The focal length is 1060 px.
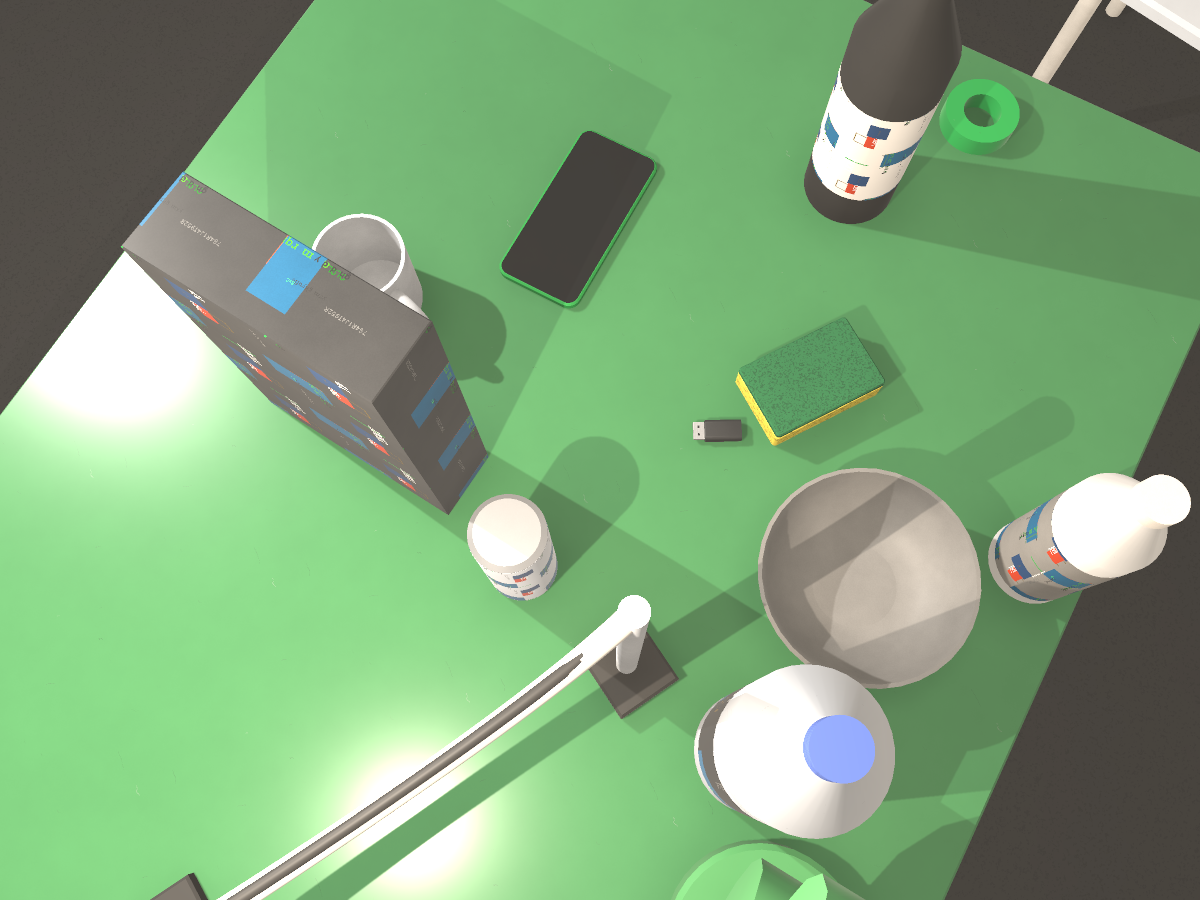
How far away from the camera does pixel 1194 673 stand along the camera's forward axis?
165.7 cm

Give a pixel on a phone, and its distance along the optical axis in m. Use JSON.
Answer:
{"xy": [578, 219], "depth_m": 0.890}

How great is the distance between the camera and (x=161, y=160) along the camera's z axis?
6.336ft

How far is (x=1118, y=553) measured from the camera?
2.149ft

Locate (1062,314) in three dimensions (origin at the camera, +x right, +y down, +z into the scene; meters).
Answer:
(0.380, -0.111, 0.870)

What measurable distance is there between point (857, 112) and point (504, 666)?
48.1 centimetres

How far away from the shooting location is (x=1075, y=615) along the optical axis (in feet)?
5.526

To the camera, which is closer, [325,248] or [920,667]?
[920,667]

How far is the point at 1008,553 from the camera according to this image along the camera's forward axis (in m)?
0.773

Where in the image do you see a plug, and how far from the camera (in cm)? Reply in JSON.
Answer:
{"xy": [718, 430], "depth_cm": 83.7}

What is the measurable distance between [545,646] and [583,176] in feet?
1.298

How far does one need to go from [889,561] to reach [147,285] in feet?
2.119

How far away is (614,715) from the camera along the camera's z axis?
0.786 metres

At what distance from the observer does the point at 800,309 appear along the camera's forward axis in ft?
2.868

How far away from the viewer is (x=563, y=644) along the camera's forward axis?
801 millimetres

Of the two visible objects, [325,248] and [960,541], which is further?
[325,248]

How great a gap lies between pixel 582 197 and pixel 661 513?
0.279 metres

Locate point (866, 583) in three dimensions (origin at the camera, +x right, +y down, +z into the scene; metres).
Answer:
(0.203, 0.102, 0.807)
